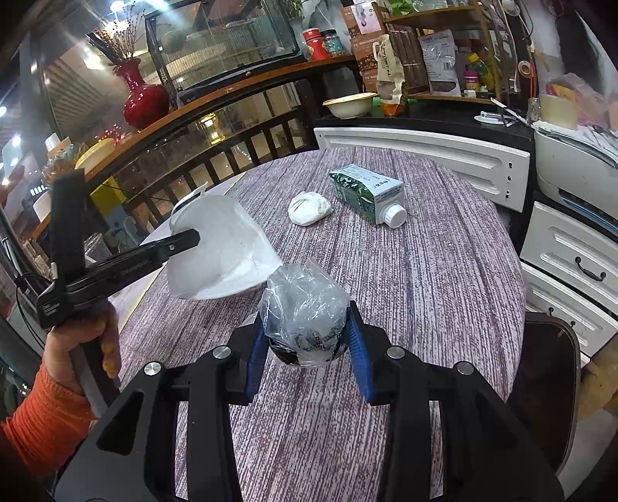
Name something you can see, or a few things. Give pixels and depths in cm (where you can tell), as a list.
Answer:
- green drink carton (367,192): 26.1 cm
- crumpled clear plastic bag (305,306)
- crumpled white tissue (309,208): 33.1 cm
- red vase (142,100): 67.0 cm
- mask (224,250): 24.5 cm
- round table (444,290): 18.9 cm

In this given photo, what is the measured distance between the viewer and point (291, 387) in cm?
16.8

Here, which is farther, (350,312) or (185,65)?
(185,65)

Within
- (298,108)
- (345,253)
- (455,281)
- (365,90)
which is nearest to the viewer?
(455,281)

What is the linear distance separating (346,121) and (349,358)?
2.519 feet

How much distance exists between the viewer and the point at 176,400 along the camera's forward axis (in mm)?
63

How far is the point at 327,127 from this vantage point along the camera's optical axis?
82.0 cm

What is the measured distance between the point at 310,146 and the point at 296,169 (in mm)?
1093

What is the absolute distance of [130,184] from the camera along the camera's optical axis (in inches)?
41.85

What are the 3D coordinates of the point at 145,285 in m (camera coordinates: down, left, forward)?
(0.067, 0.308, 0.363)

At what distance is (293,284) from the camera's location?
0.114m

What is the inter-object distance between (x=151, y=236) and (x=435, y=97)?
93.2 centimetres

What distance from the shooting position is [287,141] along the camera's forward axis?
147.4cm

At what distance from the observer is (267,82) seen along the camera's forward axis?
29.72 inches

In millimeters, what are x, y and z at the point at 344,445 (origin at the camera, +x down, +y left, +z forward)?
(133, -23, 120)

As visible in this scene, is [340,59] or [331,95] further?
[331,95]

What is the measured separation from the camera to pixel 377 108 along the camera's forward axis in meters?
0.703

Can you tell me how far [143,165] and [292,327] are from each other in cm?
145.5
